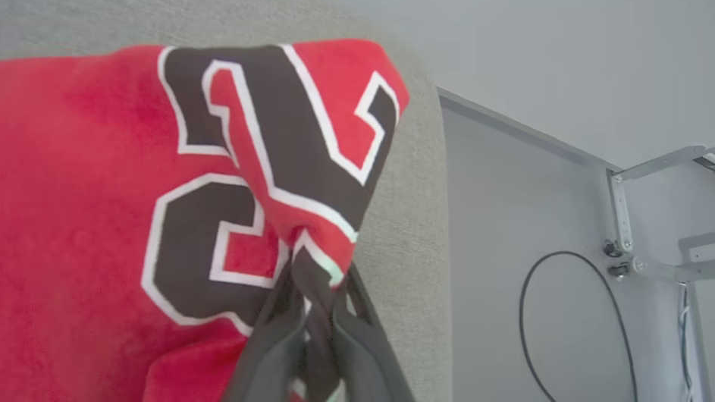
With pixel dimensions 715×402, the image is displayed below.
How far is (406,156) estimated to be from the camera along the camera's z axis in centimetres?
30.0

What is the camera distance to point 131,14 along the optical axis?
8.41 inches

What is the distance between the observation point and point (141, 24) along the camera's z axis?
0.215 m

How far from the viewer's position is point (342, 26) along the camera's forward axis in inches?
12.41

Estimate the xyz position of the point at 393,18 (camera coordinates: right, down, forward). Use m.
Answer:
(0.062, -0.315, 0.658)

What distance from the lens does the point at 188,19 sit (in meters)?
0.234

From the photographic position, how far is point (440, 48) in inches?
27.37

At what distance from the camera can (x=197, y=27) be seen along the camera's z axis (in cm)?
23.6

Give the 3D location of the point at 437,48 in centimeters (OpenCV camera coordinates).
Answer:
(14.2, -27.6, 69.7)

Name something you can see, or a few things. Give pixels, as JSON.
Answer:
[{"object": "black cable", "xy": [522, 325]}, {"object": "garment", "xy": [18, 232]}]

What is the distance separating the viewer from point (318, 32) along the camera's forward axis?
0.967 feet
